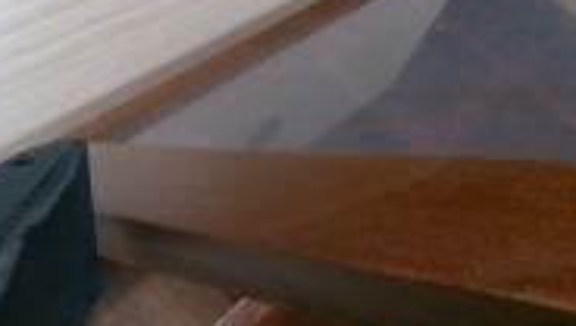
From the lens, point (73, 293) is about 87 millimetres away.
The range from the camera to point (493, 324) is 64 millimetres.
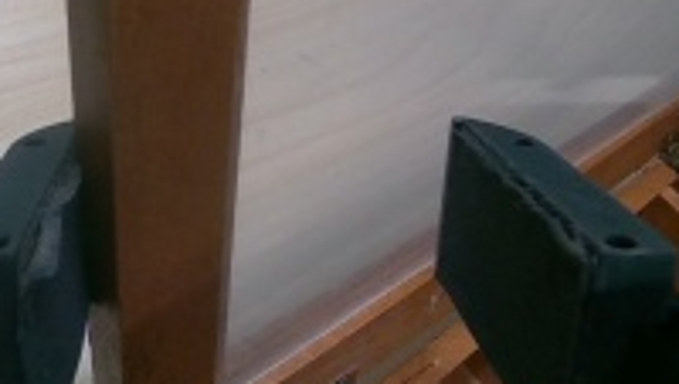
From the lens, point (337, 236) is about 133 millimetres away.
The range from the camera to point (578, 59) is 192 millimetres.
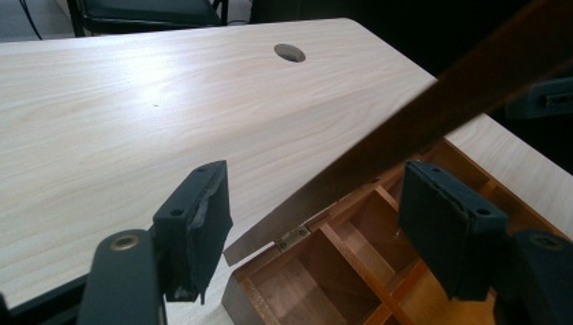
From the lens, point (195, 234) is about 71 millimetres away.
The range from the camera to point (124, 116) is 273 millimetres.
